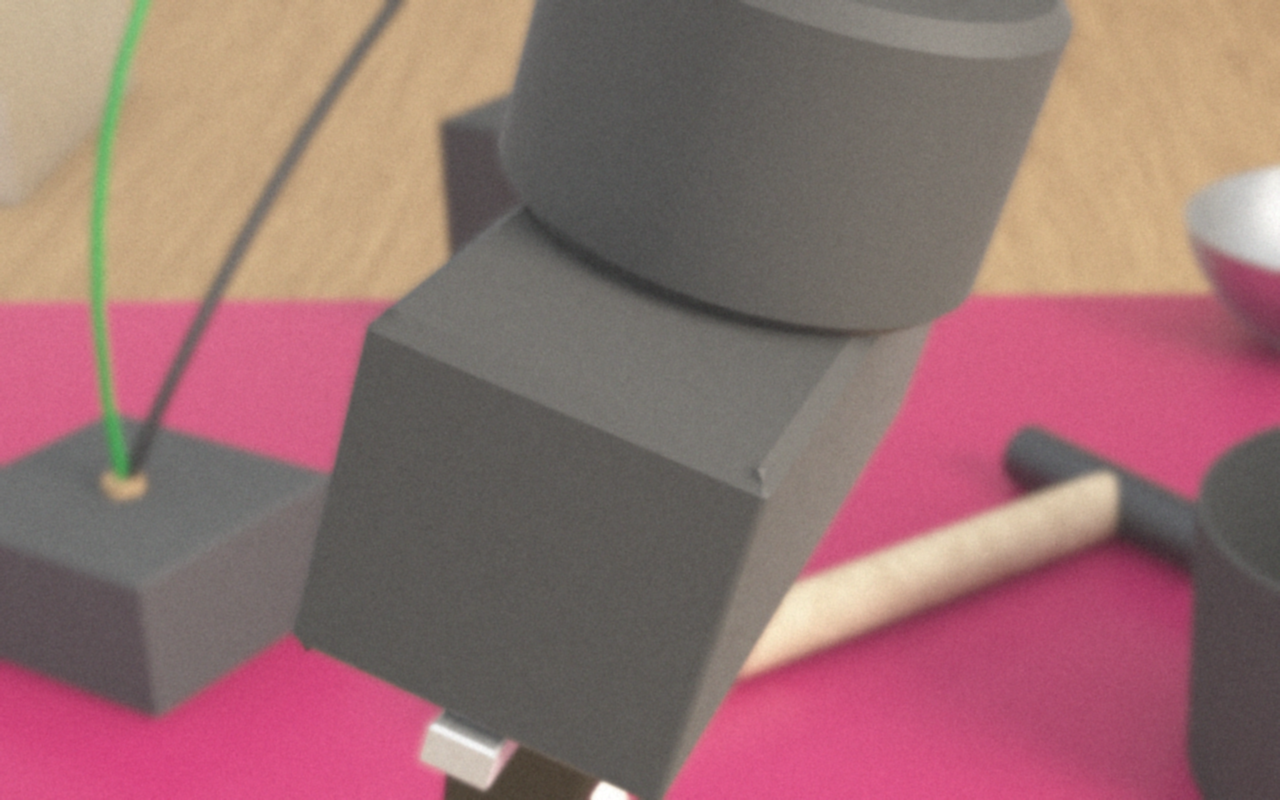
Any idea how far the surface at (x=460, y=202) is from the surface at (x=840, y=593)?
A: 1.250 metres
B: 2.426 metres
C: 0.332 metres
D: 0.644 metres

C

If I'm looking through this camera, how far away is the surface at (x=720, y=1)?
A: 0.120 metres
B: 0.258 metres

B

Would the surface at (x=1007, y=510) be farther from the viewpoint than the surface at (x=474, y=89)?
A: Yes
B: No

B

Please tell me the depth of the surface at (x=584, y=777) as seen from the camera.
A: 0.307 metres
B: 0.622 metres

A

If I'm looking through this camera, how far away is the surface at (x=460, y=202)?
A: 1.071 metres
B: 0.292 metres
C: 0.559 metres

A

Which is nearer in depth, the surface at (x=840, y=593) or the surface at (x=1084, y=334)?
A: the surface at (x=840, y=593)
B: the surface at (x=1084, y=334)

A

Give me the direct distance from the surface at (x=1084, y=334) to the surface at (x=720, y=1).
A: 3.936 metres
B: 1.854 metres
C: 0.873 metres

C

